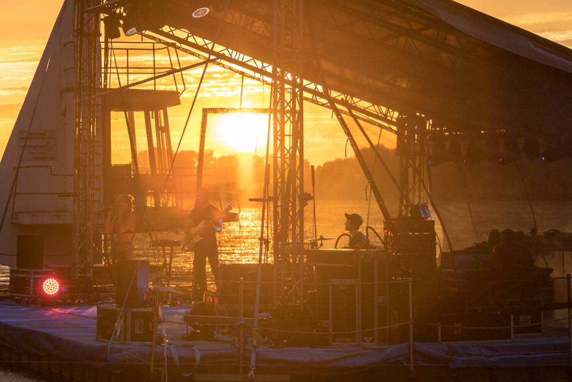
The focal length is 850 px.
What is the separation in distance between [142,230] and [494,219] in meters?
16.4

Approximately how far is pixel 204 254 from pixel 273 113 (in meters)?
2.89

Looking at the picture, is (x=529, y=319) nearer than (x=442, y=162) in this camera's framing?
Yes

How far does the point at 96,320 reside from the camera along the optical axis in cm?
1377

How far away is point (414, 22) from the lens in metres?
15.2

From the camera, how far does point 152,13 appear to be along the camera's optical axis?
1580 centimetres

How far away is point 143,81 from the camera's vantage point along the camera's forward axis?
1569 centimetres

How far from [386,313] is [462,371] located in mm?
1287

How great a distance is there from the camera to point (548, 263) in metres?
17.0

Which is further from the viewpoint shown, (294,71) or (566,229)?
(566,229)

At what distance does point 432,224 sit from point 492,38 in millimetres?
3375

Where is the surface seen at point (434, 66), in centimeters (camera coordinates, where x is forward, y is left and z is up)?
(1718, -297, 249)

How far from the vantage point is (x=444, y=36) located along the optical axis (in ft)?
50.8

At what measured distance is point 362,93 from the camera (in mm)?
21392

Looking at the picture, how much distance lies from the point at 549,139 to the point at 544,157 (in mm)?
512

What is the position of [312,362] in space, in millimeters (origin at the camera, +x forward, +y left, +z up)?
(11286, -331, -2229)

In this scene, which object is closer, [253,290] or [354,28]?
[253,290]

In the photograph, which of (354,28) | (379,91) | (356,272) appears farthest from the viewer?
(379,91)

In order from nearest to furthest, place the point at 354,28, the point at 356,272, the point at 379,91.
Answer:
the point at 356,272
the point at 354,28
the point at 379,91

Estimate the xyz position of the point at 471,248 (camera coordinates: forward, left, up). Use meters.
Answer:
(16.24, -3.44, -1.05)

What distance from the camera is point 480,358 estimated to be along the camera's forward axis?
1214cm

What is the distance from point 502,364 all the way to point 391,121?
40.4 ft

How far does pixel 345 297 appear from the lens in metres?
11.9
